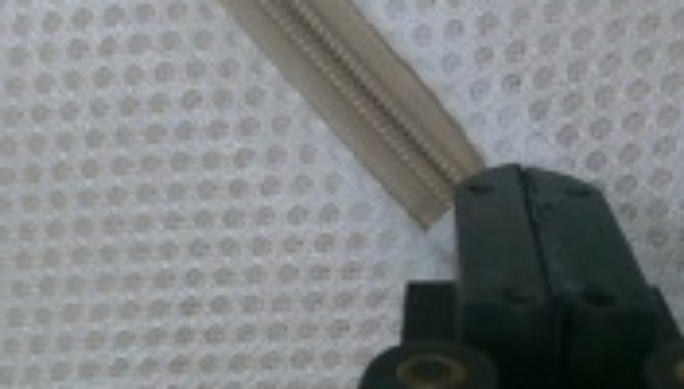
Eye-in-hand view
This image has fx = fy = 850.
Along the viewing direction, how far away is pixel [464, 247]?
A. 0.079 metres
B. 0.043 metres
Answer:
A. 0.079 metres
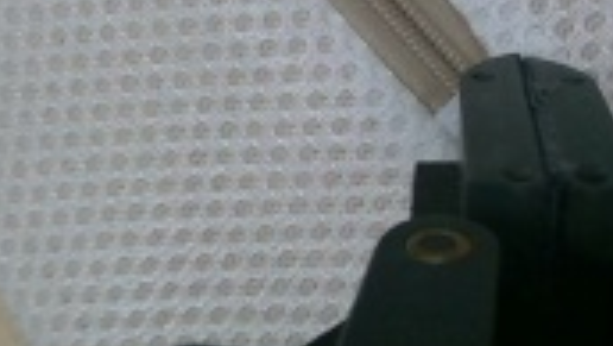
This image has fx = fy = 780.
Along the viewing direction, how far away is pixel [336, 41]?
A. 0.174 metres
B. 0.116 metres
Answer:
B. 0.116 metres
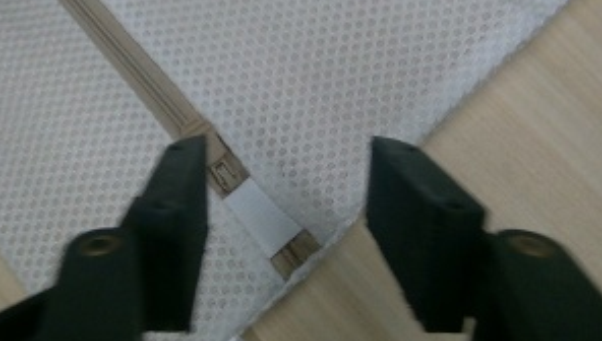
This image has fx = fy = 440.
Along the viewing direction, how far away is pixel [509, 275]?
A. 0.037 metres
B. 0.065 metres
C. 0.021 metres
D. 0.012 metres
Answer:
B. 0.065 metres
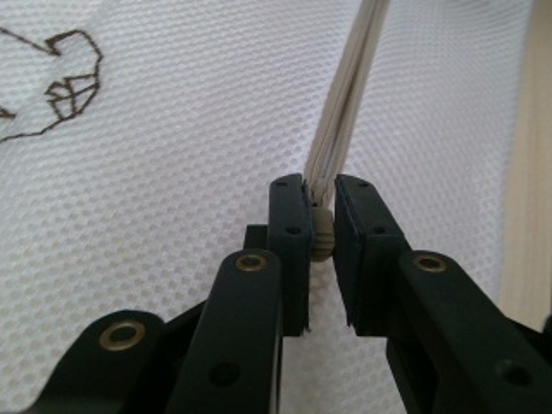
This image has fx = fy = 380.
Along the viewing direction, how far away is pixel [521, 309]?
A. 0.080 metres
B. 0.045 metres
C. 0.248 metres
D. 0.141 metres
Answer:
D. 0.141 metres
